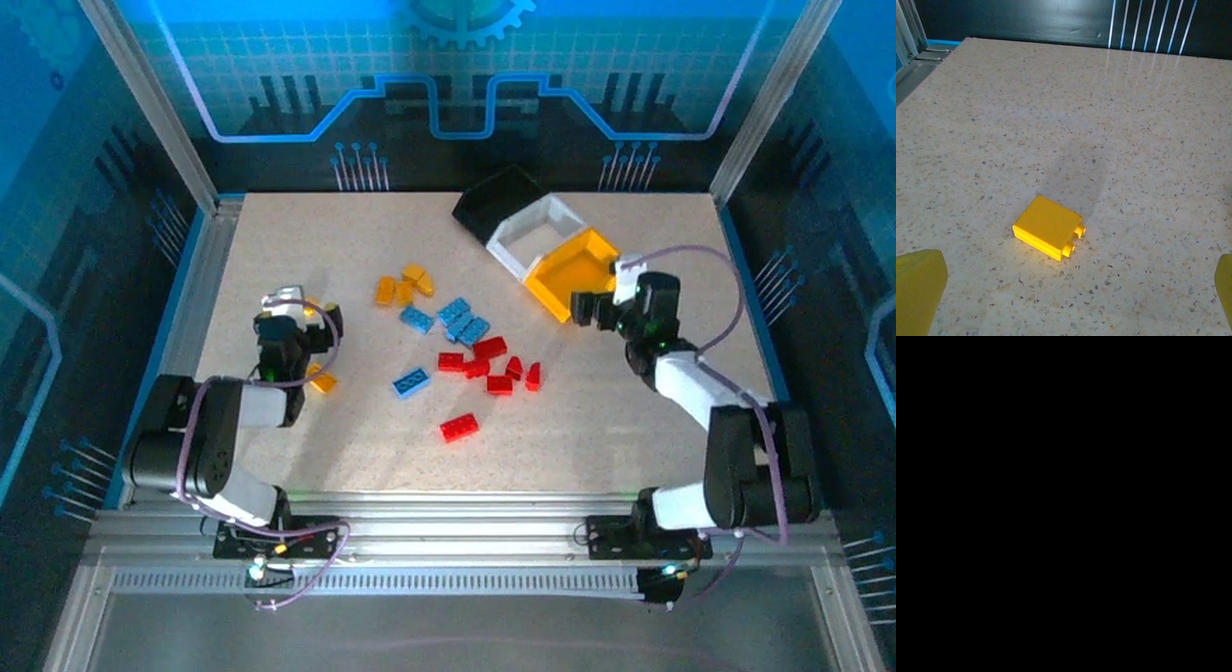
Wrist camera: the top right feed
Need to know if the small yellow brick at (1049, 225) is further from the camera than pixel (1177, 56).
nope

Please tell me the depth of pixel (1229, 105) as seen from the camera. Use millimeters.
around 314mm

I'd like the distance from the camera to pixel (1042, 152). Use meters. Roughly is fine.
around 0.26m

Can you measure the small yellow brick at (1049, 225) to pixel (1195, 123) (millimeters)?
around 205mm

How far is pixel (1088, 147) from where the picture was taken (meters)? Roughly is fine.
around 0.26m

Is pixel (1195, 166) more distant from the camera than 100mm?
yep

